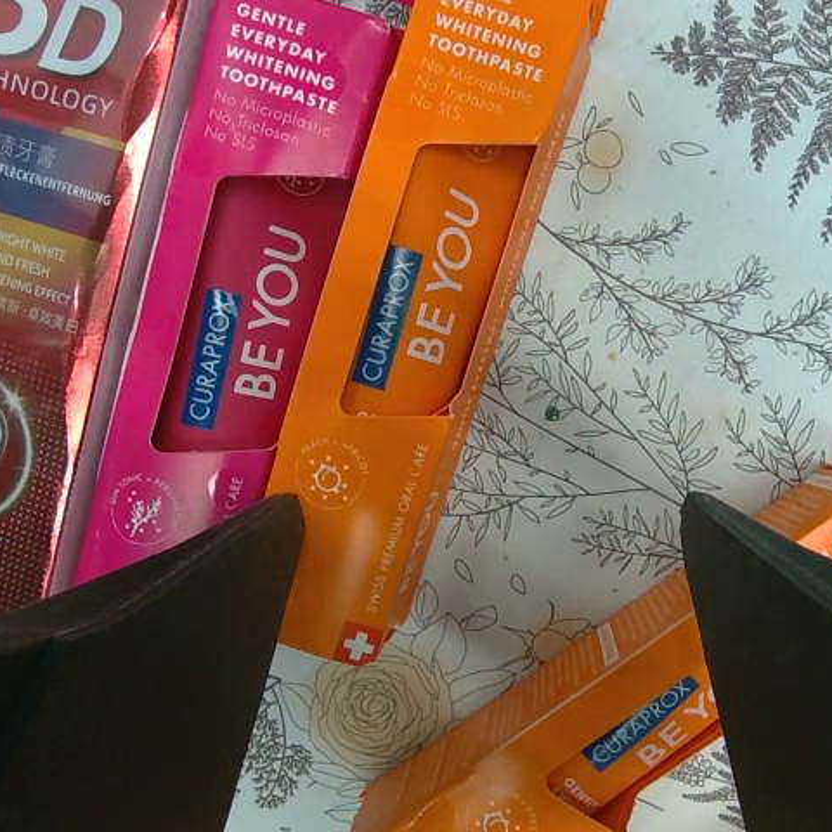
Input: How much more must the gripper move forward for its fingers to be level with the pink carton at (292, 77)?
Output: Still 7 centimetres.
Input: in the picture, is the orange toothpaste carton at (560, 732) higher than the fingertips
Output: No.
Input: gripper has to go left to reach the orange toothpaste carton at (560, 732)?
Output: No.
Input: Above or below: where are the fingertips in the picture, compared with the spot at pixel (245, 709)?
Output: The fingertips appear above the spot at pixel (245, 709) in the picture.
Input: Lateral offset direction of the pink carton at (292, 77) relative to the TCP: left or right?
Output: For the pink carton at (292, 77), it's left.
